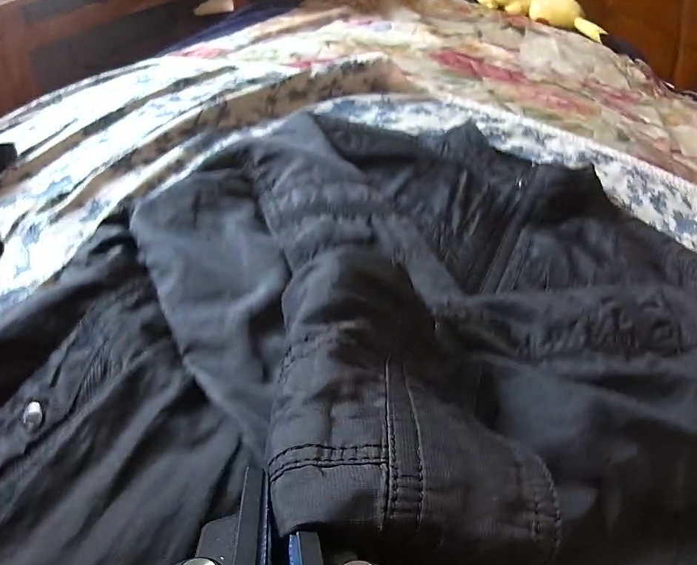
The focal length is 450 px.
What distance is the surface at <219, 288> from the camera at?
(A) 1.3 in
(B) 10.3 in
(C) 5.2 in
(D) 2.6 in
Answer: (B)
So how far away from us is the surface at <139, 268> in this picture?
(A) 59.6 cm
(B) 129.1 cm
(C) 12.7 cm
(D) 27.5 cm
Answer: (D)
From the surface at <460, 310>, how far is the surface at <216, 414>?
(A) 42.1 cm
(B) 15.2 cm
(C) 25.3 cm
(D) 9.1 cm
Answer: (B)
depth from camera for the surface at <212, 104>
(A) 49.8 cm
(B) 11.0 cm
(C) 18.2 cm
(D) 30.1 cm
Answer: (A)
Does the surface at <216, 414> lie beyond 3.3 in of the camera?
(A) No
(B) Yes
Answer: (B)
